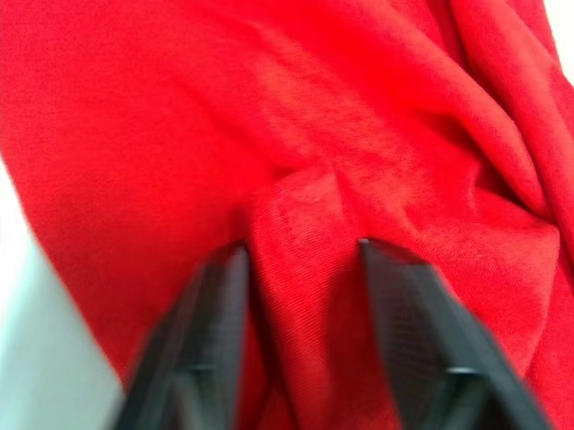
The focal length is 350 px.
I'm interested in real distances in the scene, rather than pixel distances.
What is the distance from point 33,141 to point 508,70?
13.4 centimetres

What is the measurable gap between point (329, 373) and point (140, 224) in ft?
0.201

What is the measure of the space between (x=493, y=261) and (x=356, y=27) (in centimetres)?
7.5

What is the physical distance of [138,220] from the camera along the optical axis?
0.094 m

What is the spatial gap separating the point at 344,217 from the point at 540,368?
70 mm

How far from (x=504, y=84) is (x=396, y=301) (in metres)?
0.075

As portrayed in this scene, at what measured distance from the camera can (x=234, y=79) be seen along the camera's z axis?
101mm

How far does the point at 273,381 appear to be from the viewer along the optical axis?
0.087 meters

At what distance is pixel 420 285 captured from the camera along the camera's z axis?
0.070 meters

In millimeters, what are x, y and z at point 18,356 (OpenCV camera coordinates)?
(-66, 36, 86)

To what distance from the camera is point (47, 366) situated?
0.284 ft

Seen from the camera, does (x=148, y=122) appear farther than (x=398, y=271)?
Yes

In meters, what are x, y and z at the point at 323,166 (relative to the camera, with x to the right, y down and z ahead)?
(0.010, -0.013, 0.098)

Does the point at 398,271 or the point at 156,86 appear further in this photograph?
the point at 156,86

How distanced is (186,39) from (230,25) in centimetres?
1.4

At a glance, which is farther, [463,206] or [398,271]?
[463,206]

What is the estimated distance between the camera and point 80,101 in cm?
9.6

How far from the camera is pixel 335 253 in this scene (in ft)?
0.298

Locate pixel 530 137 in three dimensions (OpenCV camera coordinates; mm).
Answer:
(70, -21, 100)

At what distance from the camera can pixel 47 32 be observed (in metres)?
0.098

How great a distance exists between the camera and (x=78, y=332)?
0.088 m
